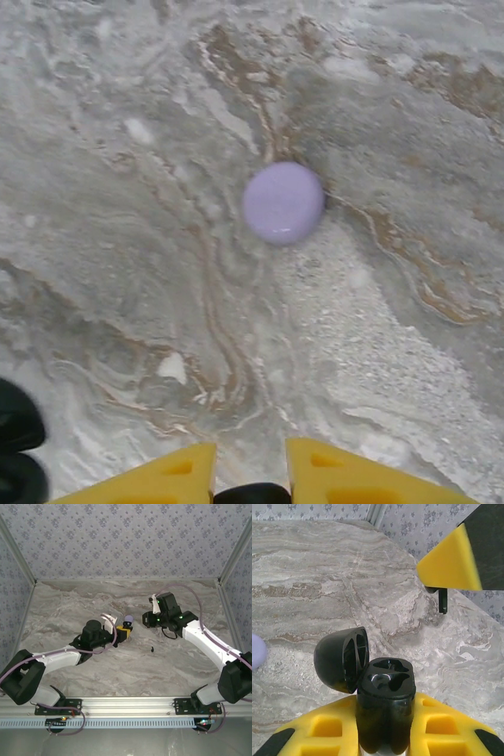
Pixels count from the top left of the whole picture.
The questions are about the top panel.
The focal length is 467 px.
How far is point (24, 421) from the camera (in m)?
0.125
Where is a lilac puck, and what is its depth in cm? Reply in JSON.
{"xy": [283, 203], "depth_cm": 27.1}
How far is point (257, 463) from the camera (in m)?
0.263
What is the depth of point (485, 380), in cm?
23.1
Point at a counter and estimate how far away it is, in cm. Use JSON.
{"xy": [435, 357], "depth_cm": 24.1}
